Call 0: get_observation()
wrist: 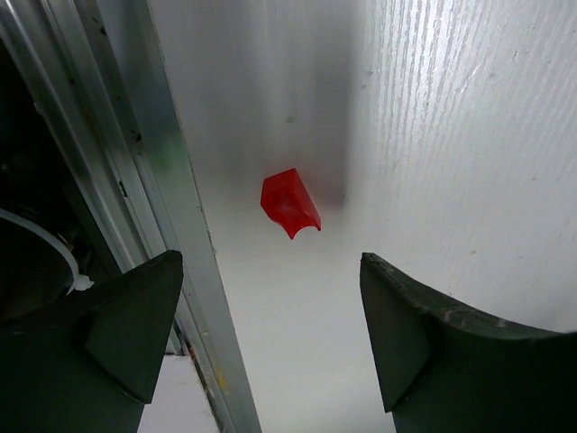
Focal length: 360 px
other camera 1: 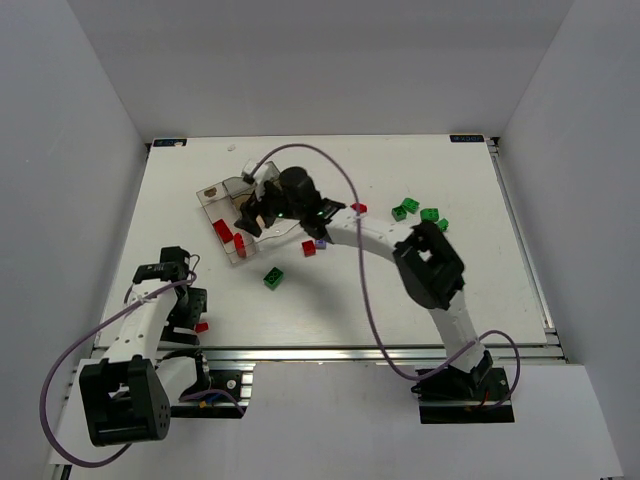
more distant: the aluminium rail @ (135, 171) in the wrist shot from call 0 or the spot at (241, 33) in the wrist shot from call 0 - The aluminium rail @ (135, 171) in the wrist shot from call 0
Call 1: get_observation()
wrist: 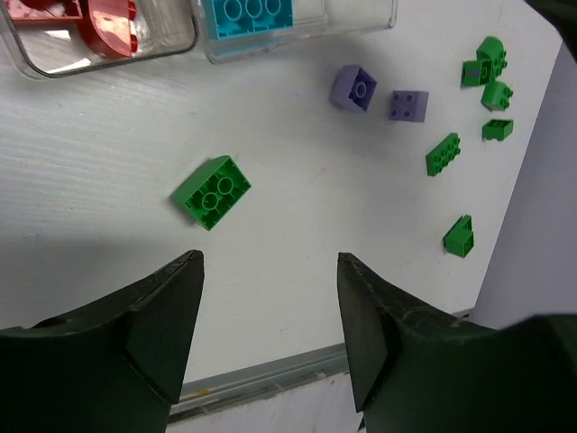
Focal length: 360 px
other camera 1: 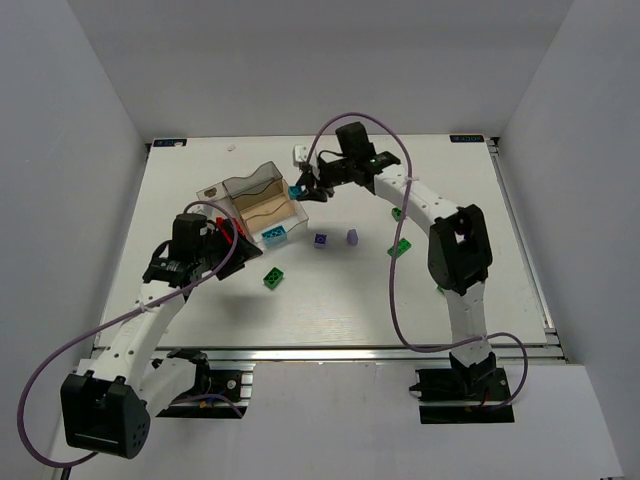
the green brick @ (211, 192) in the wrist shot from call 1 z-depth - 0.253 metres
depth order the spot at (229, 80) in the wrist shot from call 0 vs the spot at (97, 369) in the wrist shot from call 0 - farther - The spot at (229, 80) in the wrist shot from call 0
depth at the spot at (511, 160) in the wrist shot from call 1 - 0.651 metres
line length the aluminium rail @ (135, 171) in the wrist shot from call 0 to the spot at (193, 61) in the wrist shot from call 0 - 0.065 metres
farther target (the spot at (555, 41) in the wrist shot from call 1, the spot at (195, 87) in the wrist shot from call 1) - The spot at (555, 41) in the wrist shot from call 1
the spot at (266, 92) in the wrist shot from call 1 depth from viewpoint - 0.283 metres
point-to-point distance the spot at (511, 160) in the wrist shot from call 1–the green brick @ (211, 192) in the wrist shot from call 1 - 0.628 metres
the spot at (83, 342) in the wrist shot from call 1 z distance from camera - 0.062 metres
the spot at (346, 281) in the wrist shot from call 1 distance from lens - 0.127 metres
